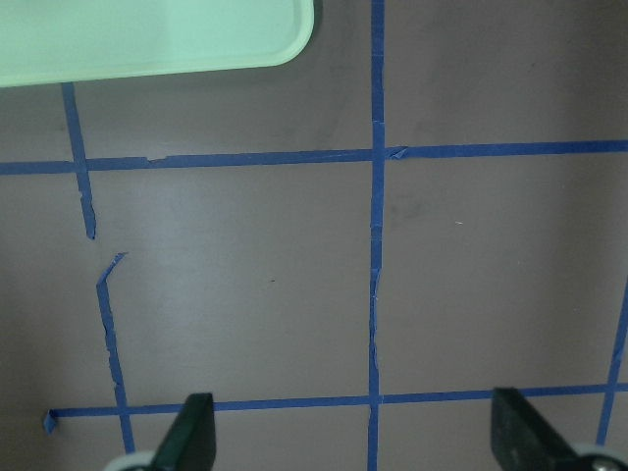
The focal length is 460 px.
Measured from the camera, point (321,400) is 44.8 centimetres away.
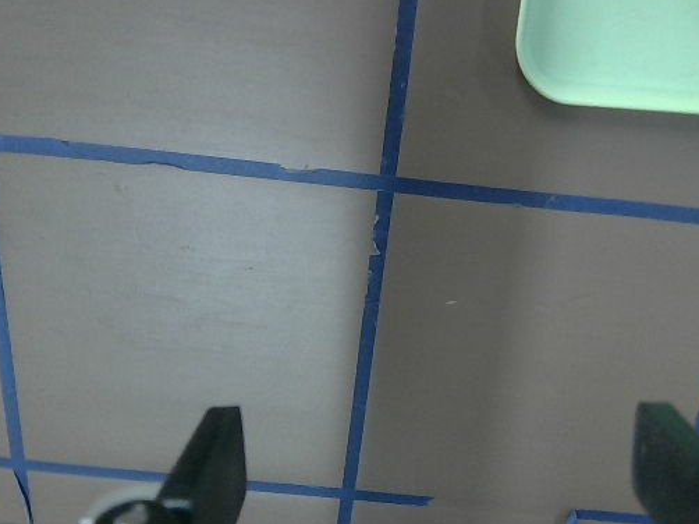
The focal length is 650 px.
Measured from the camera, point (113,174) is 39.6 centimetres away.
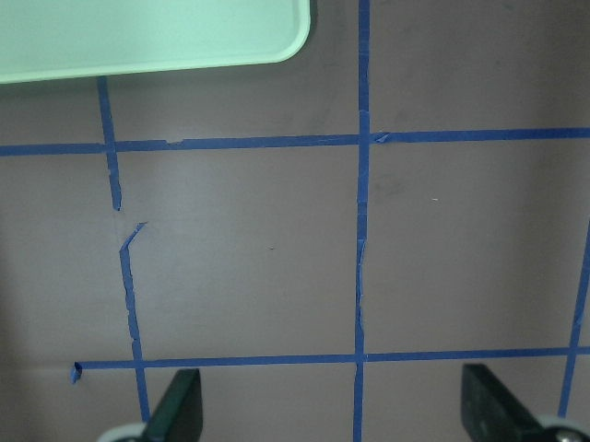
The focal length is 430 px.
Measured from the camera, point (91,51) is 38.5 centimetres away.
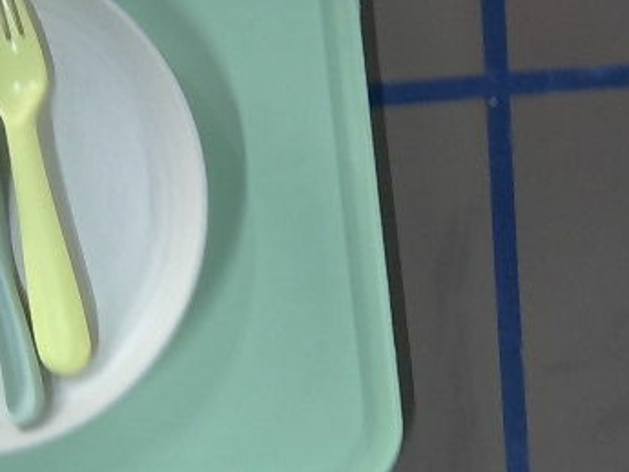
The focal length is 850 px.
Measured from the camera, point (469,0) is 35.9 centimetres away.
